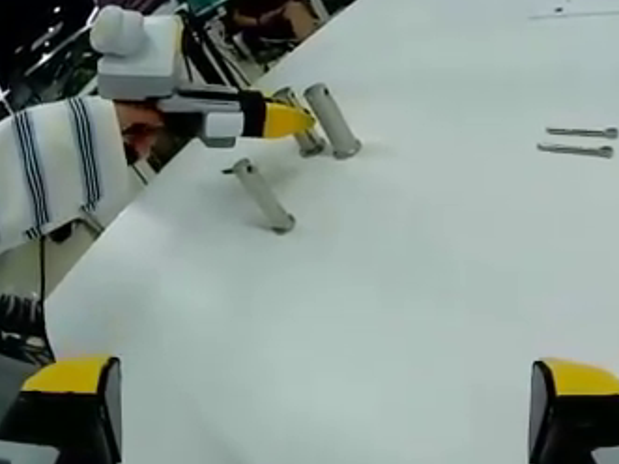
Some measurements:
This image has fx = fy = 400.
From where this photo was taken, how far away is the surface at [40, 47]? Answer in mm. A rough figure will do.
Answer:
4039 millimetres.
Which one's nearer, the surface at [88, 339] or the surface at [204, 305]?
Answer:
The surface at [204, 305].
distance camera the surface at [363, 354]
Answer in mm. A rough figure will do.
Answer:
194 millimetres.
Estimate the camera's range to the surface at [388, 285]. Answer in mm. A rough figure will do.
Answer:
218 millimetres.
